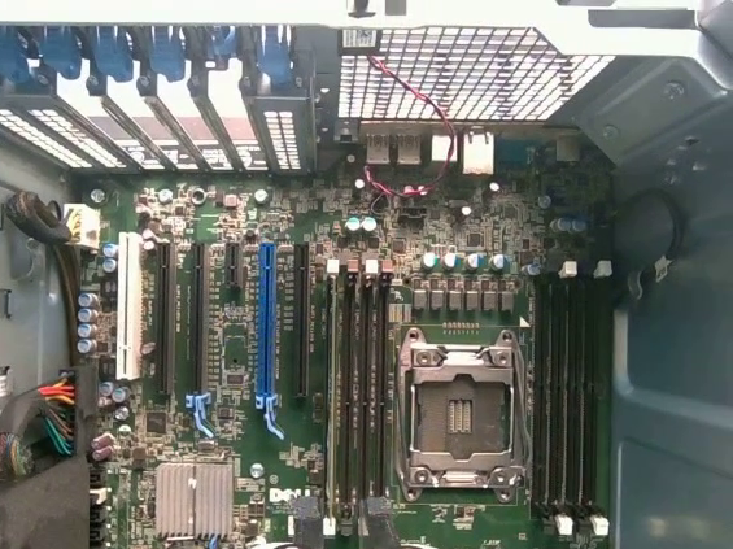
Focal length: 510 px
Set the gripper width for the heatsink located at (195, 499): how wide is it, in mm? The heatsink located at (195, 499): about 45 millimeters.
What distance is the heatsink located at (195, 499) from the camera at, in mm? It's roughly 303 millimeters from the lens.
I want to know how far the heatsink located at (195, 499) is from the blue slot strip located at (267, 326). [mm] Best guess: 111 millimeters.
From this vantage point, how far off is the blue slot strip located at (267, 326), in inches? About 12.0 inches from the camera.
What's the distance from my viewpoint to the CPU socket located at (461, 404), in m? I'd say 0.306 meters.
